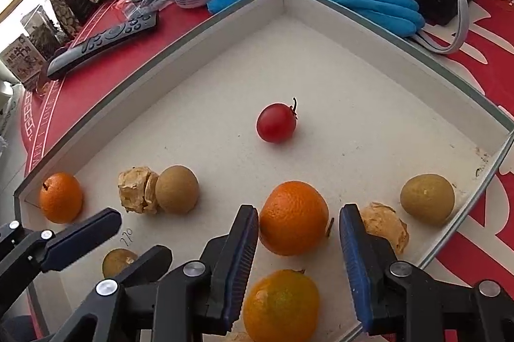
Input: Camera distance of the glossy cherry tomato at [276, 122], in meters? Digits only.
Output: 0.160
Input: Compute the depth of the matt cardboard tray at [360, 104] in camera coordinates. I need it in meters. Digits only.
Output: 0.182
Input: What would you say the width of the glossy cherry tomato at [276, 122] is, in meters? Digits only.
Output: 0.024
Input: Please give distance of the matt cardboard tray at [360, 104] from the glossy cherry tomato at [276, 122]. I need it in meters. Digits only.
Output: 0.057
